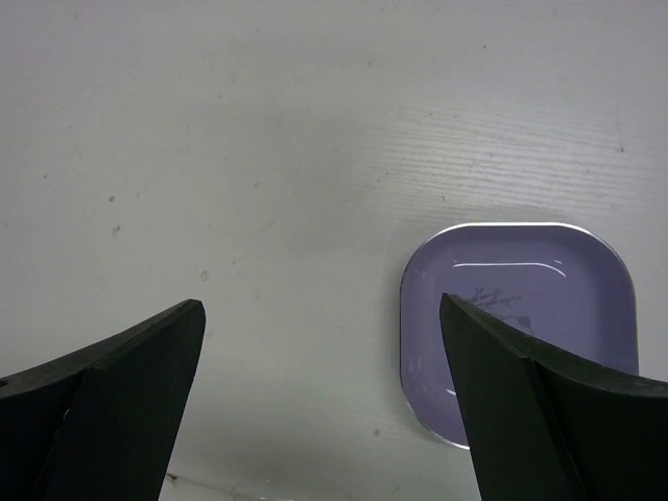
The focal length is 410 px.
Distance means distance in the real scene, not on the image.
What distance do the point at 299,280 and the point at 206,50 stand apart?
0.685 ft

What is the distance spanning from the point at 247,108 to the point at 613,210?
283 mm

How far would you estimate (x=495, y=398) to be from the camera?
0.099 meters

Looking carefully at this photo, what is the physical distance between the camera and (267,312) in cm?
31.7

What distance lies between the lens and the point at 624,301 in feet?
0.828

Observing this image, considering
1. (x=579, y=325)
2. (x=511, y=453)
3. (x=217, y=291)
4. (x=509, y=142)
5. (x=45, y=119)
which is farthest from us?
(x=45, y=119)

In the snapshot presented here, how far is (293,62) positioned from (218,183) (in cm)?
11.5

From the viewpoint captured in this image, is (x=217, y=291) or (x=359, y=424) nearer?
(x=359, y=424)

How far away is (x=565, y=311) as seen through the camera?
0.280 meters

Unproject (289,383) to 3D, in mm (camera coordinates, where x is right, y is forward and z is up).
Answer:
(-35, 310, -98)

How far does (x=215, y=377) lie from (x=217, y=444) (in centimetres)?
5.1

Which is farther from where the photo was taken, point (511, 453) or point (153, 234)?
point (153, 234)

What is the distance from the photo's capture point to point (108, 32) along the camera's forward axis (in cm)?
36.0

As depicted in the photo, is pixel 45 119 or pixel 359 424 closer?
pixel 359 424

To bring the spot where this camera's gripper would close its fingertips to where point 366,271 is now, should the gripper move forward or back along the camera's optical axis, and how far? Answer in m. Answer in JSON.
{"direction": "forward", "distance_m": 0.159}

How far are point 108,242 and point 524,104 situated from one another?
346 millimetres

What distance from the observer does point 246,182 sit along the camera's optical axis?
328 millimetres

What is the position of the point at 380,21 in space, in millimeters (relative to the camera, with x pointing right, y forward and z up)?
(35, 321, 182)

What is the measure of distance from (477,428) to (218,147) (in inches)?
11.49

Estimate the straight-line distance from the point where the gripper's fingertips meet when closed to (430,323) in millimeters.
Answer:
161

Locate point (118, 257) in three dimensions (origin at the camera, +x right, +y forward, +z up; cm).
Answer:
(-18.1, 34.1, -0.3)

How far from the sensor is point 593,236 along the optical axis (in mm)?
254

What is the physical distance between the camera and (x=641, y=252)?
0.919 ft

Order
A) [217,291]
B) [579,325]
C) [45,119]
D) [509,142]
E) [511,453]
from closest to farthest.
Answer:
[511,453] → [579,325] → [509,142] → [217,291] → [45,119]

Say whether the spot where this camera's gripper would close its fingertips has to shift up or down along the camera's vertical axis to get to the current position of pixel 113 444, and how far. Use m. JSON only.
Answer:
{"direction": "down", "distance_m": 0.022}

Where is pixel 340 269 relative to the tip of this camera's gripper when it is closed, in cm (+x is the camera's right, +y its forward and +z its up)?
(0.9, 16.2, 0.7)

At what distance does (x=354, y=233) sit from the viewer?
31.1 cm
